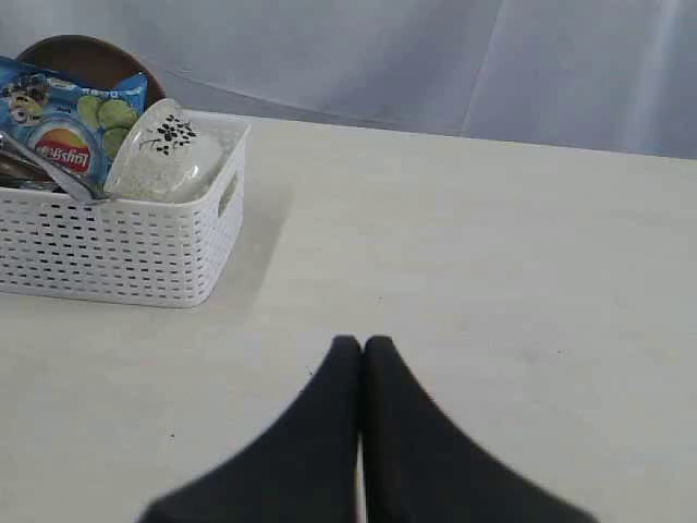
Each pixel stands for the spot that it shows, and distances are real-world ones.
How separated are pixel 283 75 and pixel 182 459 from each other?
0.579 m

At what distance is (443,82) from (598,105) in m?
0.209

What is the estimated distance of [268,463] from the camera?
6.7 centimetres

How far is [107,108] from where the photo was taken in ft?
1.302

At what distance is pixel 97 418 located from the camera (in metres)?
0.308

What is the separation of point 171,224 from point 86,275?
0.268 feet

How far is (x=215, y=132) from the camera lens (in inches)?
16.96

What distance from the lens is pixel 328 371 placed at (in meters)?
0.097

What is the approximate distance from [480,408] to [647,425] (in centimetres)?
10.1

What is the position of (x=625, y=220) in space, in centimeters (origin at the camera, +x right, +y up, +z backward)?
(27.1, 2.1, -52.7)

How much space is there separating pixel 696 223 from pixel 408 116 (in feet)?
1.244

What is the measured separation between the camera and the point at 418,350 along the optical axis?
368mm

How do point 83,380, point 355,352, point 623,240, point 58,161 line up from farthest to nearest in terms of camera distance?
point 623,240 > point 58,161 > point 83,380 > point 355,352

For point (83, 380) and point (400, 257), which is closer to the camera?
point (83, 380)

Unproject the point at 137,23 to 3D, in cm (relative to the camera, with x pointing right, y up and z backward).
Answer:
(-28.2, 29.4, -72.9)

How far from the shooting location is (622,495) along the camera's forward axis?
0.950ft

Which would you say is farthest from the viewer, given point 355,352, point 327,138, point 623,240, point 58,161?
point 327,138

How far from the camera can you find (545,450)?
31.0 cm

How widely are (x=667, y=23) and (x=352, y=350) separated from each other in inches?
28.89

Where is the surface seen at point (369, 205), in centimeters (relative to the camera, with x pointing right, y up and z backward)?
(2.2, 3.6, -52.3)

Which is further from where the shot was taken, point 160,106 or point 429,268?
point 429,268

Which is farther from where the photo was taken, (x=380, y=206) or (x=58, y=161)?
(x=380, y=206)

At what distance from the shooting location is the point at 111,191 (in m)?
0.340
